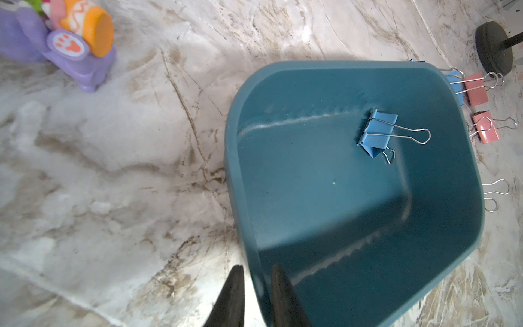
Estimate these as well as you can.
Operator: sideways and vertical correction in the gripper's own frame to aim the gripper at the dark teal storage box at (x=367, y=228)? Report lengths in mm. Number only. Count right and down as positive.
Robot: 118, 56
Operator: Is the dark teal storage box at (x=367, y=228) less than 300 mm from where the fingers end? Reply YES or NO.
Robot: YES
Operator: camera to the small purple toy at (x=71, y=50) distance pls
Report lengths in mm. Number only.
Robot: 94
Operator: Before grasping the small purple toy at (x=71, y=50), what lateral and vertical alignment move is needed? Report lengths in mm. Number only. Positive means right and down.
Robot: -96, -96
